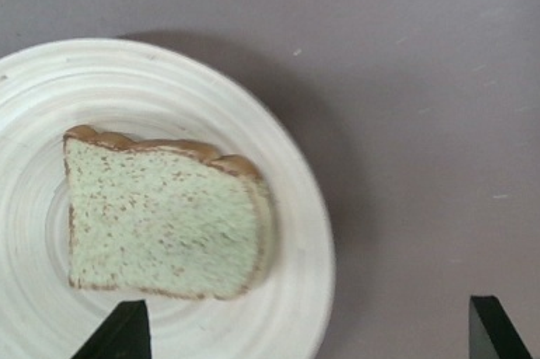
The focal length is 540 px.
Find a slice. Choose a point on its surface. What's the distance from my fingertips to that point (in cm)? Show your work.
Where the fingertips would meet: at (309, 307), depth: about 16.4 cm
Slice: at (167, 218), depth: about 37.2 cm
Forward = object depth - fingertip depth = 37.2 - 16.4 = 20.8 cm
Right of the fingertips: about -11.1 cm
Down from the fingertips: about 1.4 cm
Straight-line distance = sqrt(forward^2 + right^2 + down^2) = sqrt(20.8^2 + (-11.1)^2 + 1.4^2) = 23.6 cm
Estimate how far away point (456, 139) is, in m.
0.371
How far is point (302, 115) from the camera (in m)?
0.379
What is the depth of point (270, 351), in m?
0.378
